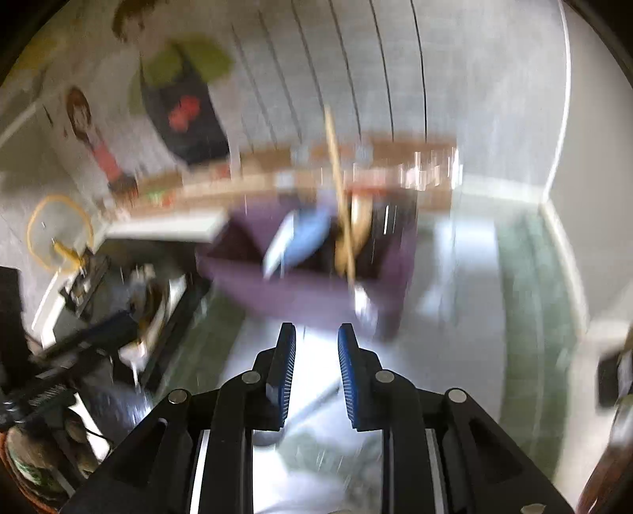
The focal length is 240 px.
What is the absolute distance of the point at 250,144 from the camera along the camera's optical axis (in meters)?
0.33

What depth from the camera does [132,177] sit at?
468 mm

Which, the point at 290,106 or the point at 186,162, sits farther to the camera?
the point at 186,162

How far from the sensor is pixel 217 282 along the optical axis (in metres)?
0.23

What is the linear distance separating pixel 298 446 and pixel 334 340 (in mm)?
118

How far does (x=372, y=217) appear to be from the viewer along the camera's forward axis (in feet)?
0.63

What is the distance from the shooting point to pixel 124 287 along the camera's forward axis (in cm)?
34.5

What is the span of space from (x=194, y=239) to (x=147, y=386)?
0.28 metres

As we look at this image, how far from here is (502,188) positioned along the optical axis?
24.1 centimetres

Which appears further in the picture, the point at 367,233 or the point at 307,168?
the point at 307,168

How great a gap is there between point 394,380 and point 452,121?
27.8cm

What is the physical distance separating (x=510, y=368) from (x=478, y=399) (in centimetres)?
4.8

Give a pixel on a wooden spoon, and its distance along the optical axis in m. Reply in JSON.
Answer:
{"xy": [357, 225], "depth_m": 0.195}

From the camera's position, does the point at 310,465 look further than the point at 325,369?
No

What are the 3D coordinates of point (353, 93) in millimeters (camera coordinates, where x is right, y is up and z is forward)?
(43, 201, 225)

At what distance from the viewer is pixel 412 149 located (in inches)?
10.18

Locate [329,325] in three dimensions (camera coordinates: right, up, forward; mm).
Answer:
(13, -53, 225)

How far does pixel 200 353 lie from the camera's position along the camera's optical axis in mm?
271

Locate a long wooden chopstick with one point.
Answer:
(338, 186)
